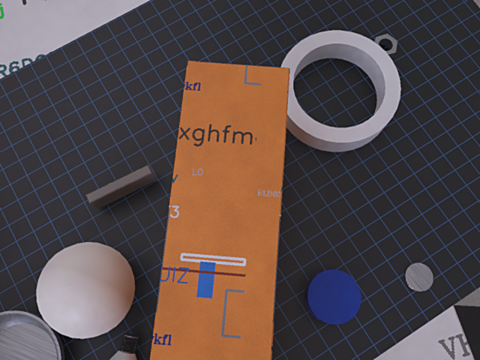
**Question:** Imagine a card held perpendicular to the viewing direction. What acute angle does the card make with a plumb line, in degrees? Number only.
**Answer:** 76

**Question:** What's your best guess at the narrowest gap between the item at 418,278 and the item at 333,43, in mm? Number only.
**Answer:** 104

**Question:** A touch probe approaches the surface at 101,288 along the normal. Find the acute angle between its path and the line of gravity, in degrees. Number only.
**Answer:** 36

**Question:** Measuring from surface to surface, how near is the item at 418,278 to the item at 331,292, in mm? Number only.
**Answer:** 42

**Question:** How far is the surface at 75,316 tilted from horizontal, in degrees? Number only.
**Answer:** 35

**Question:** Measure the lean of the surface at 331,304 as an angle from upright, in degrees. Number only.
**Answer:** 90

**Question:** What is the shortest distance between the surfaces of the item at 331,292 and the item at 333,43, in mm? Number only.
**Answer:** 99

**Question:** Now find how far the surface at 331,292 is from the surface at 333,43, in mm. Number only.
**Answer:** 205

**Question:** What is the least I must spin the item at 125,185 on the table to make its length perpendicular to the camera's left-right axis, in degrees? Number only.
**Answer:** 65

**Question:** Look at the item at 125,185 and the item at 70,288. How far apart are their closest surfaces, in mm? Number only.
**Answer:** 33

